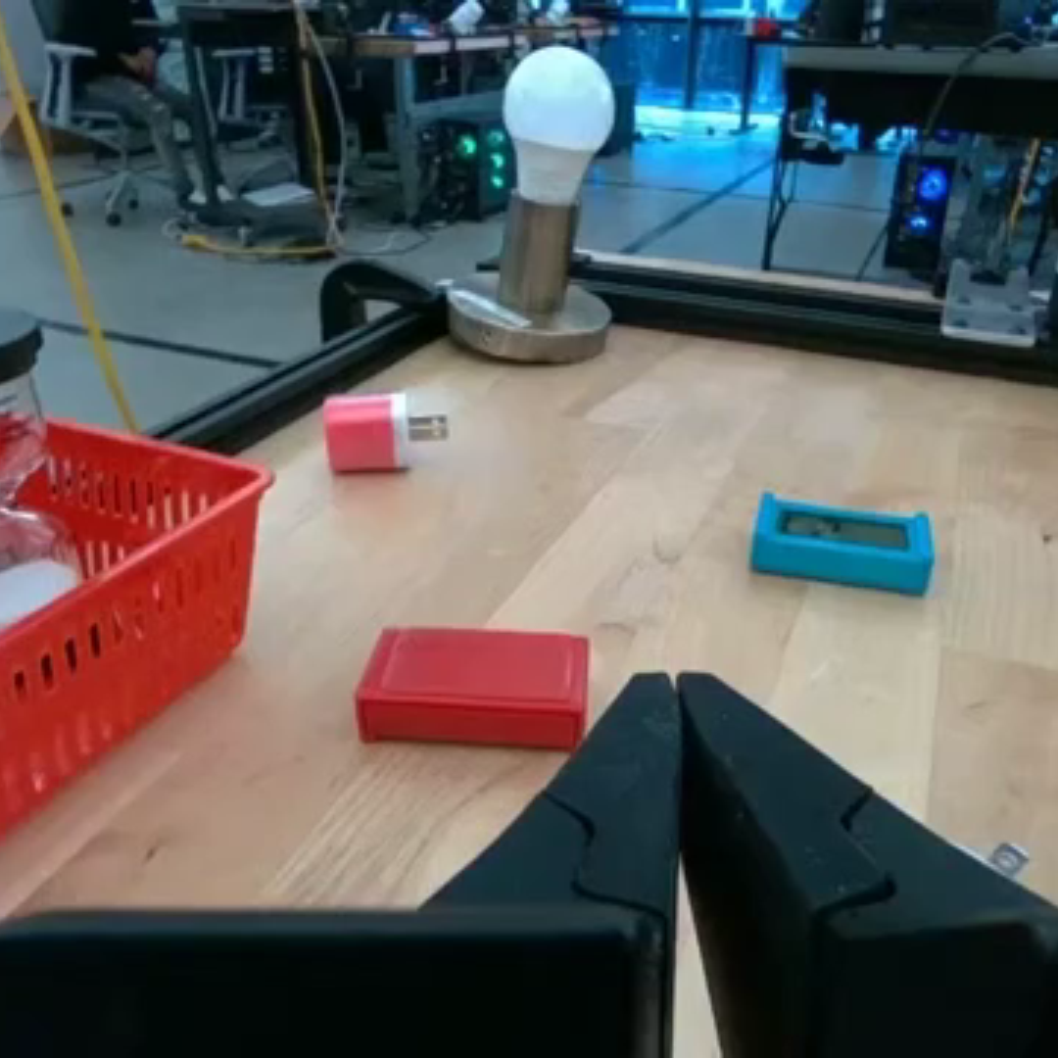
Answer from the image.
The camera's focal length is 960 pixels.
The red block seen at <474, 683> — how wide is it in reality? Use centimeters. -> 3.3 centimeters
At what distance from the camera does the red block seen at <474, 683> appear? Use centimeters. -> 25.5 centimeters
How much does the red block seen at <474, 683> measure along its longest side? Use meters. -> 0.060 meters
